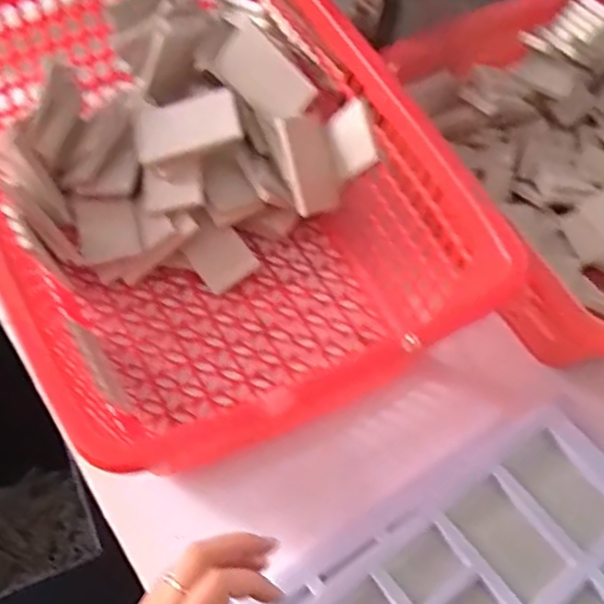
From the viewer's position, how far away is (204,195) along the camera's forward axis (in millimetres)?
655

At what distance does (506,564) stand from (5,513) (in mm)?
959

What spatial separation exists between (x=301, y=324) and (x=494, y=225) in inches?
8.34

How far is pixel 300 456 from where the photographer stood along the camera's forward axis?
0.584 meters

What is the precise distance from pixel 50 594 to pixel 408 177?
1.837 feet

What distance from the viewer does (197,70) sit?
2.457 ft

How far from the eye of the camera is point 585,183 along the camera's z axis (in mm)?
708

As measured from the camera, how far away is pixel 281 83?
0.654 meters

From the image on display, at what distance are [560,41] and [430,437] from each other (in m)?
0.400

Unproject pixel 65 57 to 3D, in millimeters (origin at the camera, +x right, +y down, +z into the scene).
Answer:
(-232, -234, 695)

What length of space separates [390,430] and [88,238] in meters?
0.336

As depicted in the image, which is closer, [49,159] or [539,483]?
[539,483]

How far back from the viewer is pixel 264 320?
65.6 cm

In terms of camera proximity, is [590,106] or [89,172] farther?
[590,106]

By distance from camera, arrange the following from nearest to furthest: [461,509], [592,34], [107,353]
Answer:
1. [461,509]
2. [107,353]
3. [592,34]

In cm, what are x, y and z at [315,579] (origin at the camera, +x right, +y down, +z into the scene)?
(1.0, 20.9, 48.2)

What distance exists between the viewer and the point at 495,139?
735 mm

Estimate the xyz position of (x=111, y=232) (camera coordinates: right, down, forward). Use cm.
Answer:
(-18.3, -6.3, 65.6)

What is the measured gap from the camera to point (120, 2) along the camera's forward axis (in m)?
0.690

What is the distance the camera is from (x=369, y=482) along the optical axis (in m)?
0.577

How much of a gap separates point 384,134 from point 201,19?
0.681 feet

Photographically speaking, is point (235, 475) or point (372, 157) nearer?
point (235, 475)

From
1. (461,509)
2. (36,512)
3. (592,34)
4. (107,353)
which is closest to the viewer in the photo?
(461,509)
